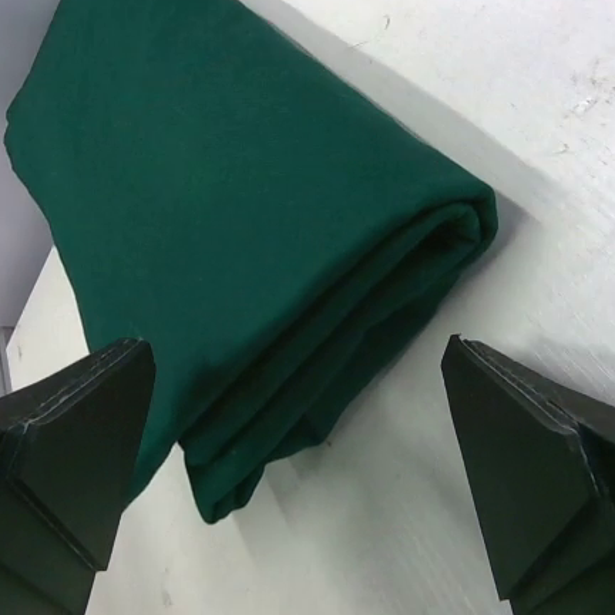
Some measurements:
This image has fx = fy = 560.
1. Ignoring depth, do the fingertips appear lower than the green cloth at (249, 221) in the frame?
Yes.
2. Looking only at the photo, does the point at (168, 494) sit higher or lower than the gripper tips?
In the photo, the point at (168, 494) appears lower than the gripper tips.
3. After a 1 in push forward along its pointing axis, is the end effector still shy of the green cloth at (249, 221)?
yes
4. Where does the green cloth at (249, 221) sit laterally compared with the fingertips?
Compared with the fingertips, the green cloth at (249, 221) sits off to the side by 1.2 cm to the left.
